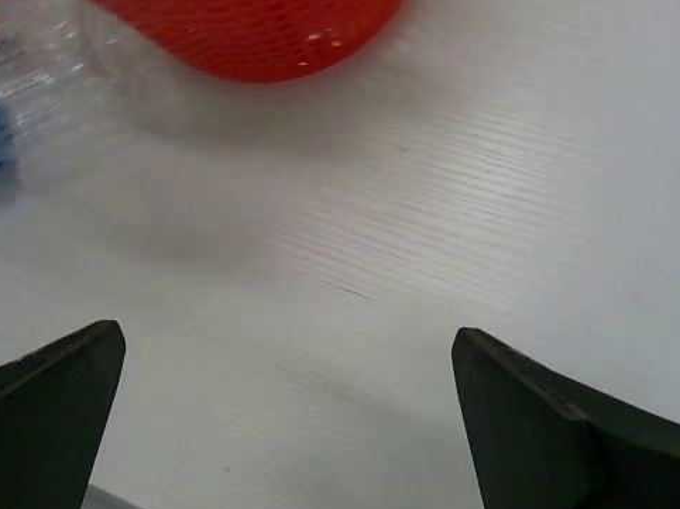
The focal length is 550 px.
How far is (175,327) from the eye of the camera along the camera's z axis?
309 millimetres

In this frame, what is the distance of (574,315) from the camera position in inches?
10.99

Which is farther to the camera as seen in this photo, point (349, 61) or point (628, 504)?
point (349, 61)

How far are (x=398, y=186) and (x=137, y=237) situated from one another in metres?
0.153

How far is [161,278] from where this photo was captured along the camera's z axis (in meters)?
0.314

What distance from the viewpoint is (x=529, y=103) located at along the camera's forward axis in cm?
29.5

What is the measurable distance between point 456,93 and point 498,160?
0.139 feet

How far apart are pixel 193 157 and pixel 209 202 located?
2.9cm

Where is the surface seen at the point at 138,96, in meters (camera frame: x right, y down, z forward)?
(-0.121, -0.095, 0.329)

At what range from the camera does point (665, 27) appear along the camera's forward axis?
11.39 inches

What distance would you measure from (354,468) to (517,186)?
16.9 cm

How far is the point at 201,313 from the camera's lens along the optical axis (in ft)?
1.011

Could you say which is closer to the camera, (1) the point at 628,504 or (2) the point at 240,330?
(1) the point at 628,504

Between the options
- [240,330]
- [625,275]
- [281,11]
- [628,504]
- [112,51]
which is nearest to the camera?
[628,504]

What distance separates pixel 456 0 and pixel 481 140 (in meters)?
0.079

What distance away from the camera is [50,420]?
0.104 meters

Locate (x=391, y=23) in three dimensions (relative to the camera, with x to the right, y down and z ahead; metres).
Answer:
(0.028, -0.127, 0.310)

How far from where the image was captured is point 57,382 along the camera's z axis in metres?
0.107

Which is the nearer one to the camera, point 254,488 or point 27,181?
point 254,488

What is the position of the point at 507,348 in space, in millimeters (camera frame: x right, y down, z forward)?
(37, 21, 126)

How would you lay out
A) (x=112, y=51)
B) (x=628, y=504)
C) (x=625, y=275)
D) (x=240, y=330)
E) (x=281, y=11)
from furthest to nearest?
(x=112, y=51), (x=240, y=330), (x=625, y=275), (x=281, y=11), (x=628, y=504)

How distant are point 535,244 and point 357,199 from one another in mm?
94

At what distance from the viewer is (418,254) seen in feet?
0.964
